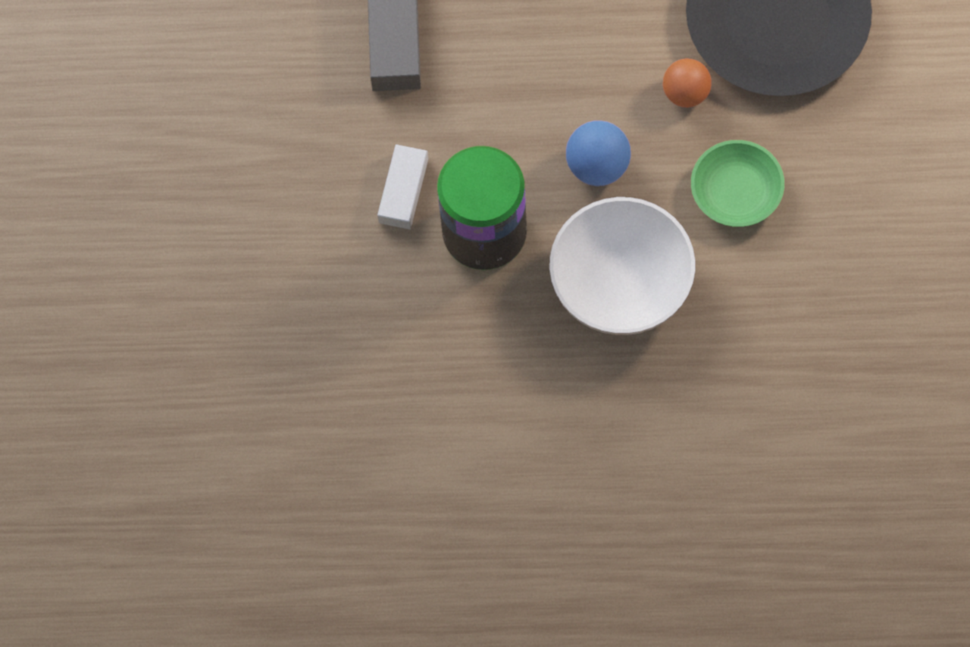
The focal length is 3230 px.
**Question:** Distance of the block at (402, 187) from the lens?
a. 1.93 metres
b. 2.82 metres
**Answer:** b. 2.82 metres

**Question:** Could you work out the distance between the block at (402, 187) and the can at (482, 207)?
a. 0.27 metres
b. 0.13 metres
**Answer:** b. 0.13 metres

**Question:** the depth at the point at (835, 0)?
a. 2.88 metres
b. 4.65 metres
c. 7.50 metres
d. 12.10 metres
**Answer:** a. 2.88 metres

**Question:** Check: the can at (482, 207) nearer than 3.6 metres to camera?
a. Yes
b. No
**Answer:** a. Yes

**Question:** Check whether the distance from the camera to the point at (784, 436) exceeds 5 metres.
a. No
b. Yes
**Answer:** a. No

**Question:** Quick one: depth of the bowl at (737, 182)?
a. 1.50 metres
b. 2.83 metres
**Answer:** b. 2.83 metres

